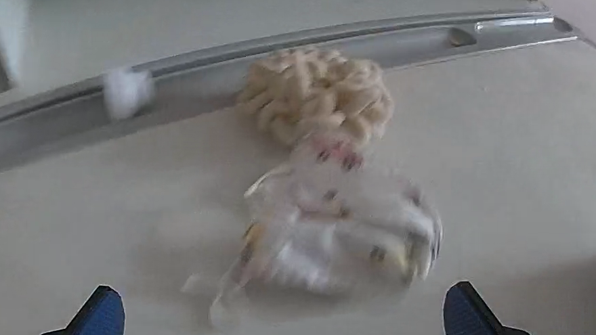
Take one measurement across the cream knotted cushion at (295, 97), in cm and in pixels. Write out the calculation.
Actual size ~ 7.5 cm
Edges: (236, 100), (390, 94)
Size in pixels = sqrt((390 - 236)**2 + (100 - 94)**2) = 154 px
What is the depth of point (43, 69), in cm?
22.8
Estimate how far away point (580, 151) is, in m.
0.218
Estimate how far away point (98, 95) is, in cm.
21.7
